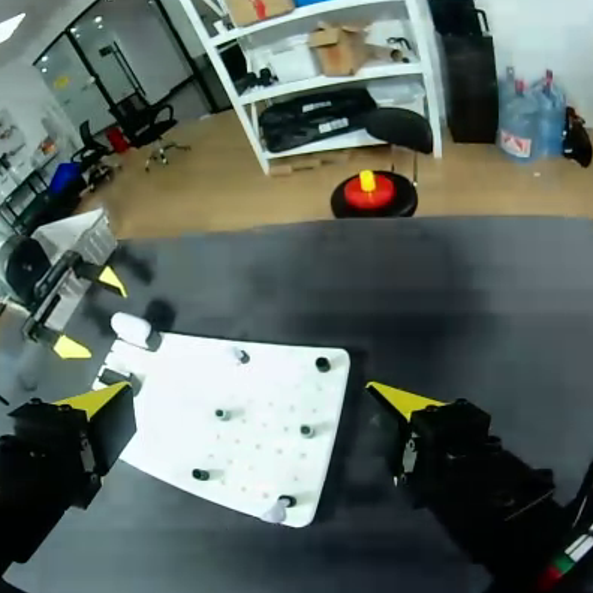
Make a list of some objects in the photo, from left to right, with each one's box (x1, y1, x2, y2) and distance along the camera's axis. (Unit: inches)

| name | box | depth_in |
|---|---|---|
| black office chair | [72, 121, 115, 192] | 134.1 |
| white pegboard | [102, 334, 350, 527] | 10.3 |
| black office chair | [114, 93, 190, 172] | 116.9 |
| white metal shelf | [240, 61, 422, 105] | 51.5 |
| black bag | [259, 88, 376, 153] | 70.4 |
| white plastic bin | [265, 34, 320, 82] | 55.5 |
| white metal shelf | [265, 130, 386, 160] | 67.8 |
| cardboard box | [308, 22, 370, 76] | 48.8 |
| black office chair | [331, 108, 434, 219] | 35.0 |
| white plastic bin | [367, 78, 425, 115] | 57.3 |

